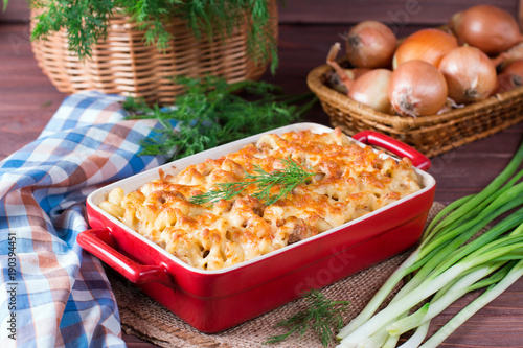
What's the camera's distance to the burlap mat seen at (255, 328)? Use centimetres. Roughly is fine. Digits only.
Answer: 70
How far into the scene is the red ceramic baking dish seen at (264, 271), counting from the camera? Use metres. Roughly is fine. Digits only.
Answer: 0.67
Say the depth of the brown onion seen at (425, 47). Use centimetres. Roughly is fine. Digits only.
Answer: 99
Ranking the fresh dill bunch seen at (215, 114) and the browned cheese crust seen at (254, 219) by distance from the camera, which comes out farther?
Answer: fresh dill bunch
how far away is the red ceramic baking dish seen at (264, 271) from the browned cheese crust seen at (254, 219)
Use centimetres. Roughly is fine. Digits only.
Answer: 5
